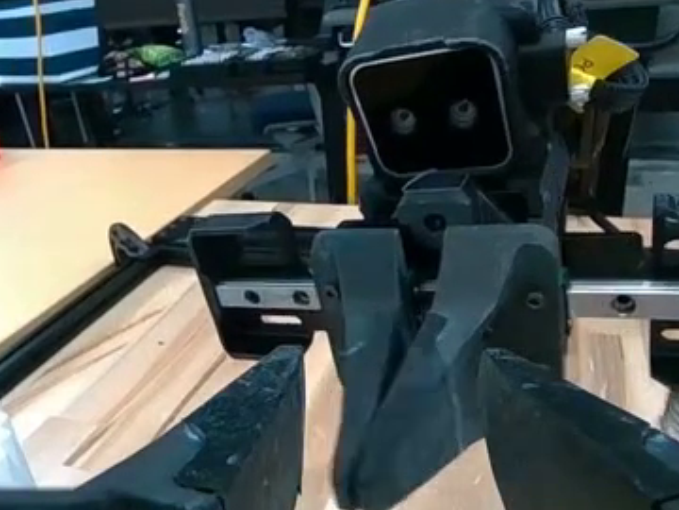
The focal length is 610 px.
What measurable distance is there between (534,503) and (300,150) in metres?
2.504

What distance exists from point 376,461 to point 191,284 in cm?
47.6

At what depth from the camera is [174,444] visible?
6.8 centimetres

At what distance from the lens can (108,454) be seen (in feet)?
1.252

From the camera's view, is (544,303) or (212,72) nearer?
(544,303)

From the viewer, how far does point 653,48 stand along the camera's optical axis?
0.740 meters

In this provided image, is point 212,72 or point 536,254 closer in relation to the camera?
point 536,254

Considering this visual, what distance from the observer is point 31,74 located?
2.004m

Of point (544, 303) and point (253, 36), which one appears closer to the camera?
point (544, 303)

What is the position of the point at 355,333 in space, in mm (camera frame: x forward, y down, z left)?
(166, 21, -4)

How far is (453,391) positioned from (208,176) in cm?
78.8

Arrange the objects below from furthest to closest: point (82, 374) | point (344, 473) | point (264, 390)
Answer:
point (82, 374), point (344, 473), point (264, 390)

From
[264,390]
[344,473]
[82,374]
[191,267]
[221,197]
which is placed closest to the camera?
[264,390]

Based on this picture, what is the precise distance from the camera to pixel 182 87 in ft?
6.344

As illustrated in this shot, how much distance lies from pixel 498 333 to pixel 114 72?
6.917ft

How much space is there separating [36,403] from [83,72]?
1881 millimetres

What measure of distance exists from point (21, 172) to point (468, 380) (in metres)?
1.031

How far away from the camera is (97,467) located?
37.2 centimetres

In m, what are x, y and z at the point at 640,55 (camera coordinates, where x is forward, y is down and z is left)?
(0.736, -0.235, -0.356)

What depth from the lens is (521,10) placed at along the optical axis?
0.590 ft

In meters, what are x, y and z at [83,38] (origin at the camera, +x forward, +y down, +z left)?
(2.035, -0.724, 0.860)

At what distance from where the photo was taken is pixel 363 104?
0.192 m

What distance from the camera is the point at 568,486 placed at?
0.072 m
